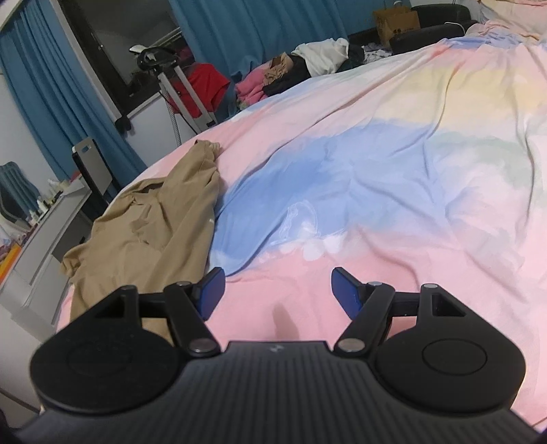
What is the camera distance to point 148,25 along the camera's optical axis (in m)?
1.292

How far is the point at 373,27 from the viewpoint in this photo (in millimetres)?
1361

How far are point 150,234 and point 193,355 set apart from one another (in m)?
0.411

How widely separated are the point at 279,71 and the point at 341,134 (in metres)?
0.979

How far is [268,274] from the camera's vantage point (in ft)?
0.902

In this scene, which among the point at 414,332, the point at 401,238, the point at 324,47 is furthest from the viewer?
the point at 324,47

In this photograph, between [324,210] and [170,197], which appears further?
[170,197]

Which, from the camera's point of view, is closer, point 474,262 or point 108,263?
point 474,262

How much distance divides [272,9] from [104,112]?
1.336 metres

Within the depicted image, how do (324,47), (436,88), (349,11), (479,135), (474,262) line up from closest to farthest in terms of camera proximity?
(474,262) < (479,135) < (436,88) < (324,47) < (349,11)

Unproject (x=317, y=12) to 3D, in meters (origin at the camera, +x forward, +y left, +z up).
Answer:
(1.281, -0.256, 1.326)

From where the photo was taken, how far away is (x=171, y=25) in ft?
4.378

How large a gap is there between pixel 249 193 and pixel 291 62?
1.043m

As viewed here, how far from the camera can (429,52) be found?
1.804 ft

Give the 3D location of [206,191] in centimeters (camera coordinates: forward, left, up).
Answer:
(40.0, 11.5, 3.6)

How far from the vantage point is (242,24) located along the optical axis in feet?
4.151

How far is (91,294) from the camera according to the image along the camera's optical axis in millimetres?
353

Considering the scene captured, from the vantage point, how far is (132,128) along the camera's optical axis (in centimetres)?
158.0

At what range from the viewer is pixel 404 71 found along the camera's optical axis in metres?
0.510

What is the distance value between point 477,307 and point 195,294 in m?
0.207

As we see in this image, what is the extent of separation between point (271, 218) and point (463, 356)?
303 millimetres

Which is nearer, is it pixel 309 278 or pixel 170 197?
pixel 309 278

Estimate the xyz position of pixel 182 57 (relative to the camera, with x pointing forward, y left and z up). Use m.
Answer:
(1.282, 0.593, 0.964)
